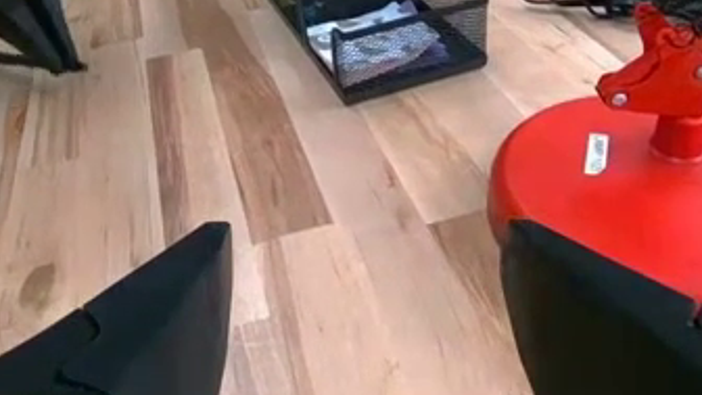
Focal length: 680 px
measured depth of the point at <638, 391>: 7 cm
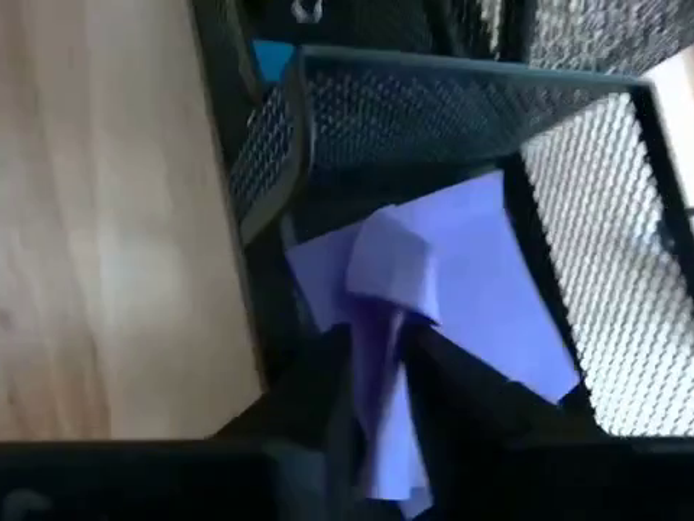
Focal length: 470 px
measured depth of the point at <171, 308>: 11 cm
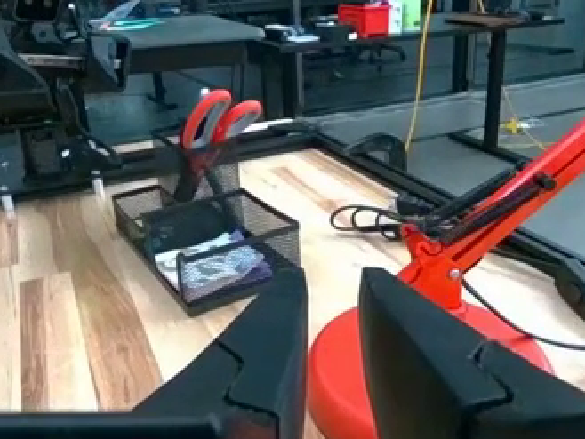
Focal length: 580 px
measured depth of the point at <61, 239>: 59 cm
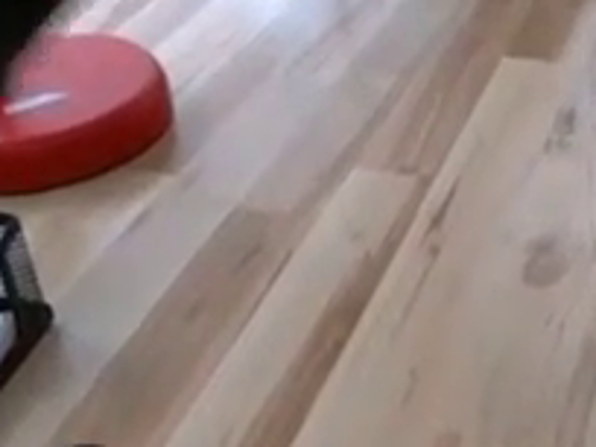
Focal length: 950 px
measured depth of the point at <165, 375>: 38 cm
